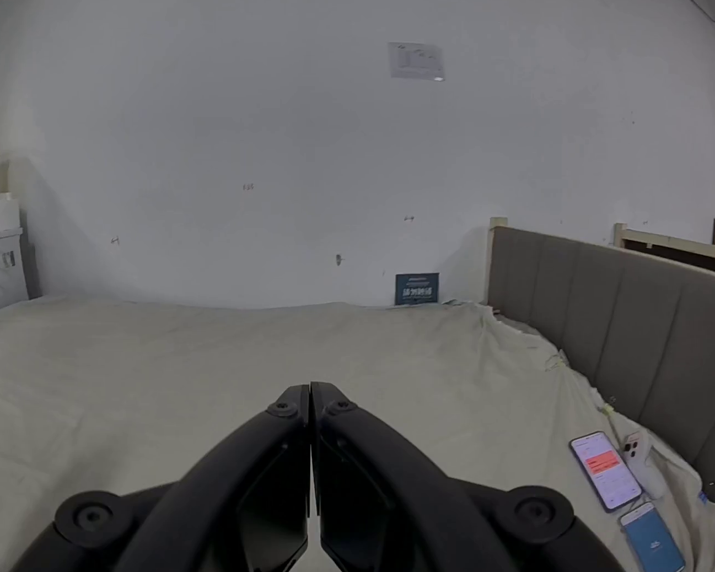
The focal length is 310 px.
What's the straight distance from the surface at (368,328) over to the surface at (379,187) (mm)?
522 millimeters.
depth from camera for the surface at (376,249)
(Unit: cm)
118.8 centimeters.
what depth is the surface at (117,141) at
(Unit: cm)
96.8 centimeters.
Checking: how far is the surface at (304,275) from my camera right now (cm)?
118.8 centimeters.
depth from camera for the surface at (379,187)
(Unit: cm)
112.9 centimeters.
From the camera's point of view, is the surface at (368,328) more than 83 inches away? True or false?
False.
